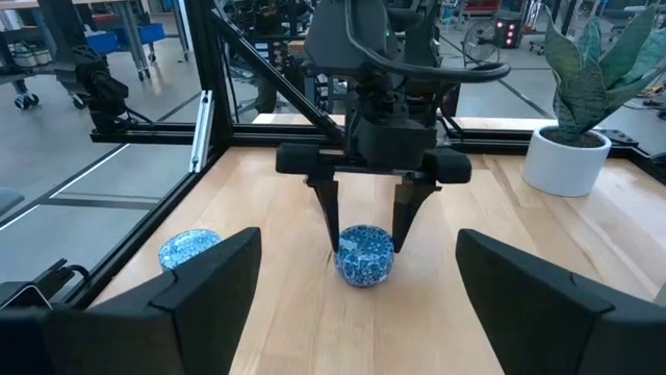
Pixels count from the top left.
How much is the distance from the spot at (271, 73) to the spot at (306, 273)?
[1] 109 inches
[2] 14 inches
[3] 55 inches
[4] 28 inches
2

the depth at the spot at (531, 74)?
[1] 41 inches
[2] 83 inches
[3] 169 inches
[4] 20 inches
3

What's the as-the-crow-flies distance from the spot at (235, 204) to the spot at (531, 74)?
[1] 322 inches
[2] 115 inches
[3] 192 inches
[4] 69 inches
3

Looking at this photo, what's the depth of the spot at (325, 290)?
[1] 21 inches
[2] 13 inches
2

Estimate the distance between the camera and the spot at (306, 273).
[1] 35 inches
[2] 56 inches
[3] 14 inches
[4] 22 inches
3

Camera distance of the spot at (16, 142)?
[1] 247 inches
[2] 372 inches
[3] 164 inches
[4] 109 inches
4

